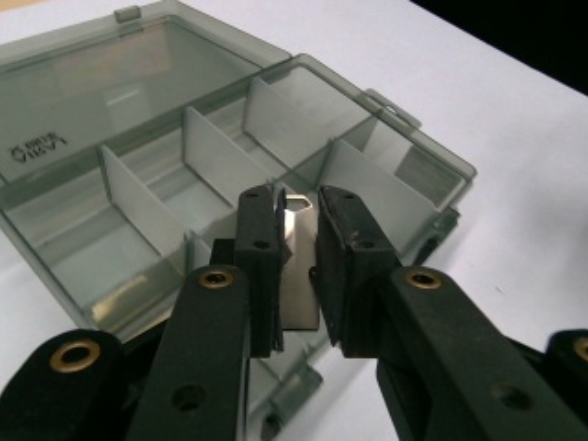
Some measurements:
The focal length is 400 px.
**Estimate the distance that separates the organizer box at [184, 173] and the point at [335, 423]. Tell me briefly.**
Looks like 15.0 cm.

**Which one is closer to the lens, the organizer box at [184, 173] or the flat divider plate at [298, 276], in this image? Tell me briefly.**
I'd say the flat divider plate.

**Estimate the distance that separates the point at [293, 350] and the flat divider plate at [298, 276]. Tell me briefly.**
Roughly 6.6 cm.

